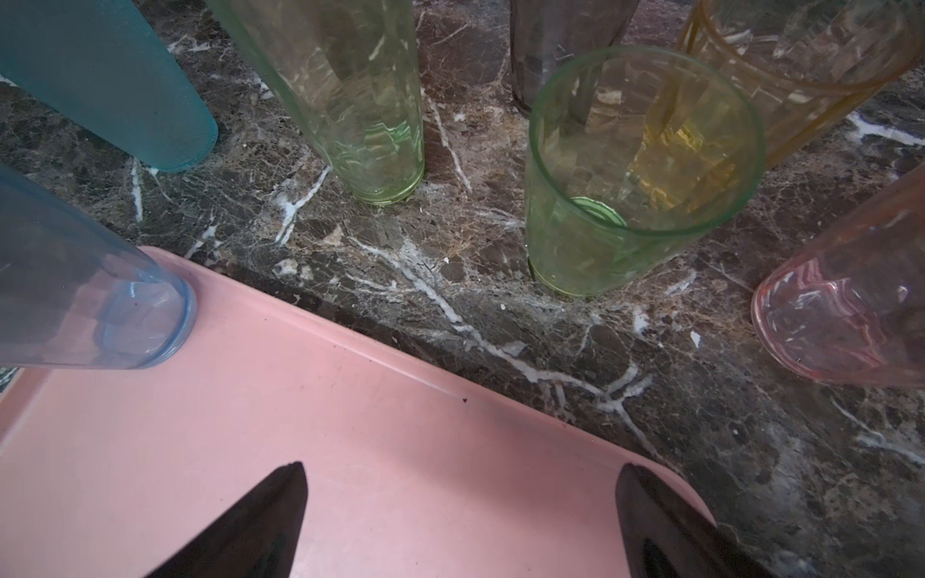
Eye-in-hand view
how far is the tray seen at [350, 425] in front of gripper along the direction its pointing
Roughly 7.1 cm.
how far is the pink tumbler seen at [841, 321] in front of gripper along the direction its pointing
Roughly 5.6 cm.
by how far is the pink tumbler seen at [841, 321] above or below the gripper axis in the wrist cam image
Shift 1.8 cm up to line up.
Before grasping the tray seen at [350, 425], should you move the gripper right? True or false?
false
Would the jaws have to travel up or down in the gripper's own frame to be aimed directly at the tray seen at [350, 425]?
Go down.
